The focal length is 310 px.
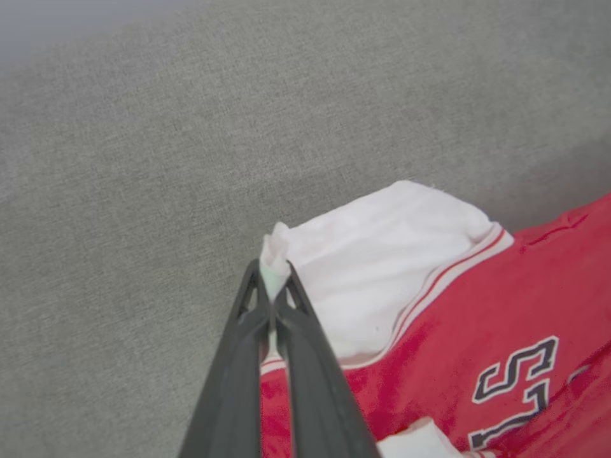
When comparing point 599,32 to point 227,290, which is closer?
point 227,290

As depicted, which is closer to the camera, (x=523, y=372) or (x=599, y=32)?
(x=523, y=372)

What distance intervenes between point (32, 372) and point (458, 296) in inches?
10.48

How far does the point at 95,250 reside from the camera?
0.607 feet

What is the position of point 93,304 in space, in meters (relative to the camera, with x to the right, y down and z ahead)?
(-0.130, 0.047, 0.181)

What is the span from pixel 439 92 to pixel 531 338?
0.592 ft

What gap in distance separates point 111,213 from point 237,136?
0.316 feet

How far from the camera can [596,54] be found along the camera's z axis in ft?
0.900

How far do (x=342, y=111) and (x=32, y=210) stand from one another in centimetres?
21.6

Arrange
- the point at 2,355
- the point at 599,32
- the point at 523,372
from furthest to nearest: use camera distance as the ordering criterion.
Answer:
the point at 599,32 → the point at 523,372 → the point at 2,355

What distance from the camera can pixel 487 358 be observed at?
0.689 ft

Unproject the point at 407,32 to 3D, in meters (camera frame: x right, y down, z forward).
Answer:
(0.078, -0.152, 0.243)

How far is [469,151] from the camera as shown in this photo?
23.3cm

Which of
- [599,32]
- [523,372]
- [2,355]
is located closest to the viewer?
[2,355]

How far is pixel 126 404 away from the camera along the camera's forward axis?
0.178 metres

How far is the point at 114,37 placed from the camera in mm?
197

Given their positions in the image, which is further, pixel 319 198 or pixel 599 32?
pixel 599 32

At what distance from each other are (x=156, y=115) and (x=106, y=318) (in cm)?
13.5

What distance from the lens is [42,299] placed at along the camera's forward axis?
0.177 metres

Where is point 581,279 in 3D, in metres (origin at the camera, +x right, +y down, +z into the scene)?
(0.188, 0.035, 0.227)

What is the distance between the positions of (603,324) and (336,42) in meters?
0.272

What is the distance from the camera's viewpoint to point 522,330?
21.6 centimetres

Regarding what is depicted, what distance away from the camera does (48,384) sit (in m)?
0.173
